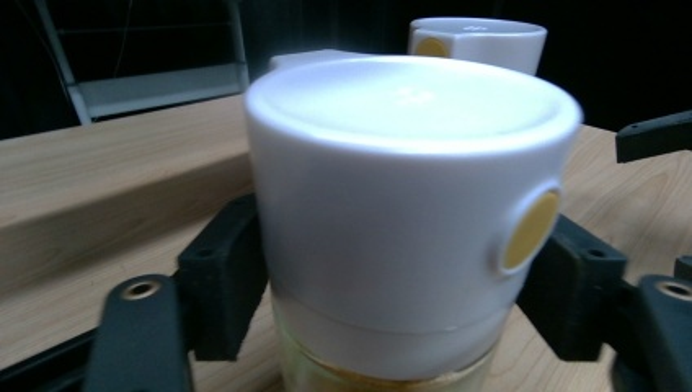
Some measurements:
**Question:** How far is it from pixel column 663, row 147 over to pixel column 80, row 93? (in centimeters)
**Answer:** Around 134cm.

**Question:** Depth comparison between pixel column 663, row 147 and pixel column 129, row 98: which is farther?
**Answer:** Pixel column 129, row 98.

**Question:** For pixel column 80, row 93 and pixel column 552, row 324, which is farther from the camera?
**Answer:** Pixel column 80, row 93.

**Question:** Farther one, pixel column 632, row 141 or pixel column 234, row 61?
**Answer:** Pixel column 234, row 61.

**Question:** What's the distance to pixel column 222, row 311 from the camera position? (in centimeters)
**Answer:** Around 7cm.

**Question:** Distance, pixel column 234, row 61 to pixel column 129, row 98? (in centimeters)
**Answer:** Around 38cm.

